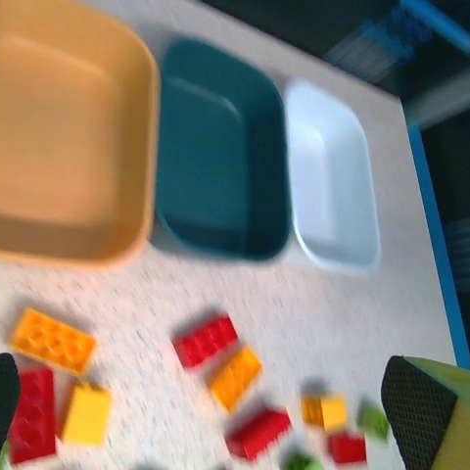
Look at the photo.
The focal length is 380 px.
[request] How big is the sideways gap from the hand to the red lego at (265, 428), and which way (centimetres)?
[reply] right: 6.6
[request] How much space is there between your fingertips and the yellow lego at (43, 338) (centimetres)? Digits only.
[reply] 24.3
[request] Tell me the distance between the camera and the red lego at (265, 428). In centimetres, please. Digits only.
[reply] 37.5
[request] I'd like to know the vertical offset, gripper frame, from my fingers' line to the red lego at (265, 428). In centimetres, please.
[reply] down: 26.8
